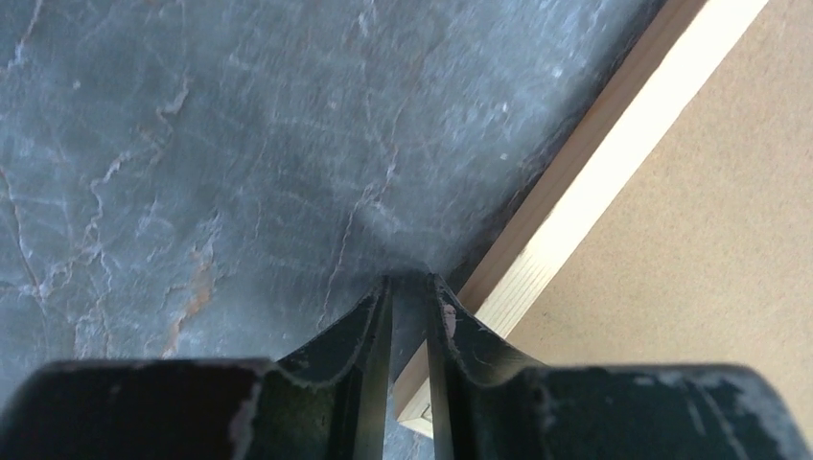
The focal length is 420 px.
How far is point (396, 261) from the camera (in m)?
0.149
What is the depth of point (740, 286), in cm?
16.2
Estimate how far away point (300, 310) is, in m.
0.153
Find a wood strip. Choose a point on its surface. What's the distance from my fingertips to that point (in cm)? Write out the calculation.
Where the fingertips would meet: pixel (407, 283), depth: about 14.9 cm
Wood strip: pixel (692, 34), depth: about 11.6 cm
Forward = object depth - fingertip depth = 11.6 - 14.9 = -3.3 cm
Right of the fingertips: about 8.1 cm
Down from the fingertips: about -7.4 cm
Straight-line distance = sqrt(forward^2 + right^2 + down^2) = sqrt((-3.3)^2 + 8.1^2 + (-7.4)^2) = 11.5 cm
